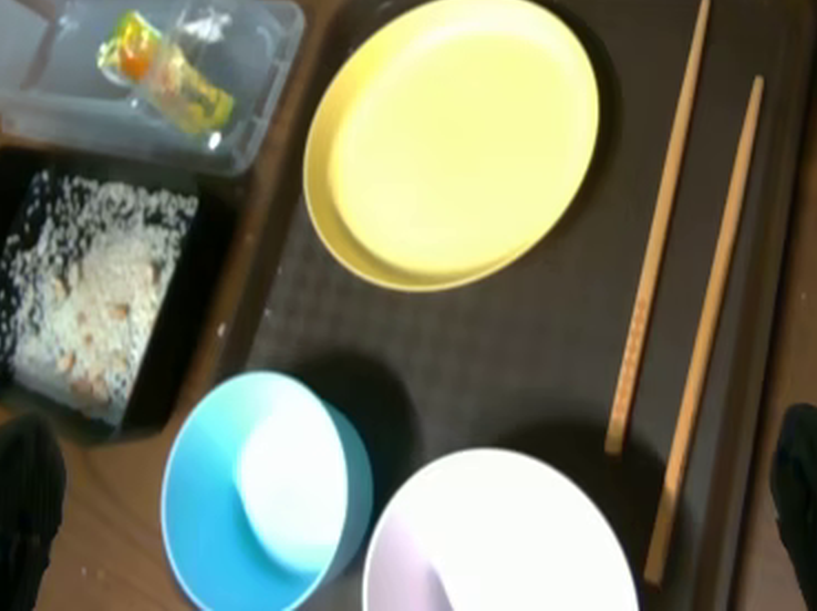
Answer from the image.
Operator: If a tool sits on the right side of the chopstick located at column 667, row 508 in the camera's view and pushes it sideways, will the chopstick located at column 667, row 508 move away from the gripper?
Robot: no
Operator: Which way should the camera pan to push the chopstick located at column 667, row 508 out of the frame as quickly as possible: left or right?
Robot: left
